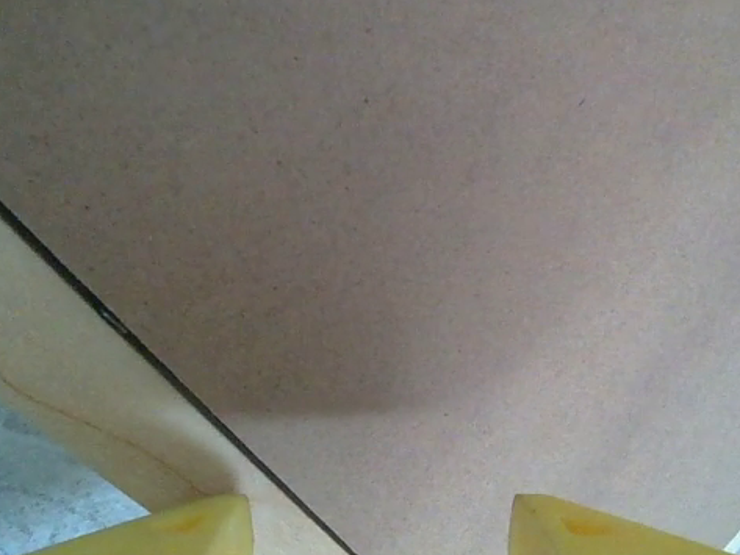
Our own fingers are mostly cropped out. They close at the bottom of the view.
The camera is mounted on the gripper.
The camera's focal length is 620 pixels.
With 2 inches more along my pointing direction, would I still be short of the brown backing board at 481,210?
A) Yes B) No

B) No

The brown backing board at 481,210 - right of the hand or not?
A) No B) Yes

B) Yes

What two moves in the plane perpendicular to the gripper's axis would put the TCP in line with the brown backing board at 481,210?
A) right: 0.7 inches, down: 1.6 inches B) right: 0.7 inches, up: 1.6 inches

B) right: 0.7 inches, up: 1.6 inches

